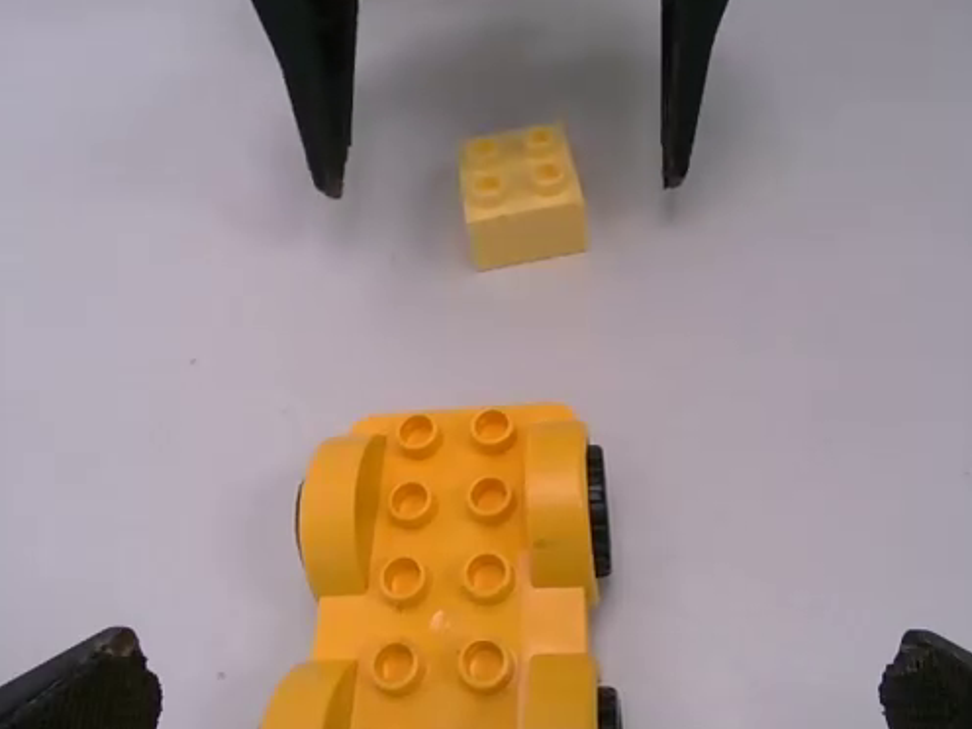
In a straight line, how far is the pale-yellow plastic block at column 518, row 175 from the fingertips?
Approximately 14.7 cm
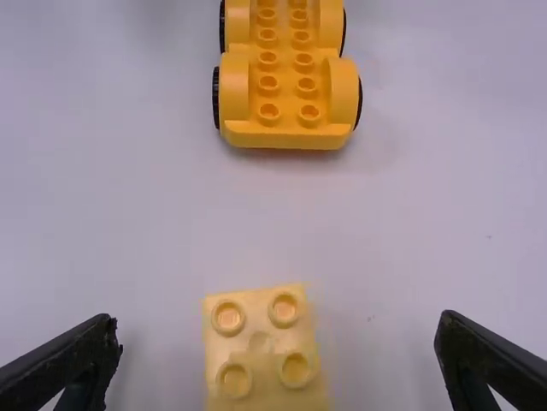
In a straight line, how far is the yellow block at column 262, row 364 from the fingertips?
Approximately 0.9 cm
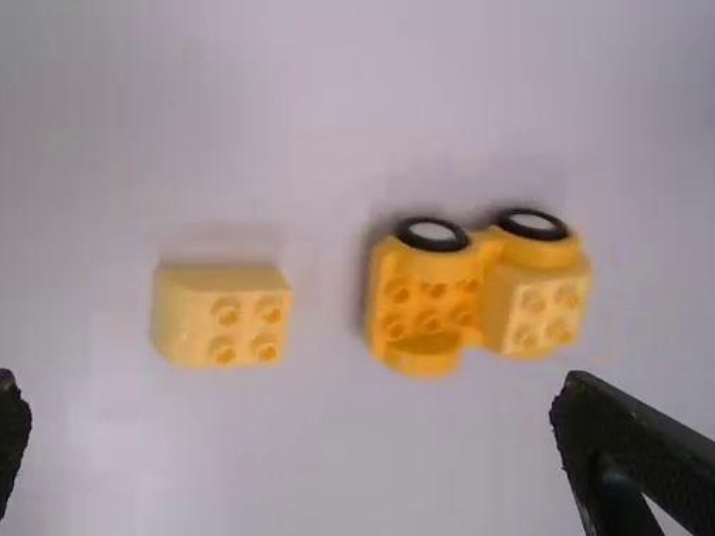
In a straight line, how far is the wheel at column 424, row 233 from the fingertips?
Approximately 13.3 cm
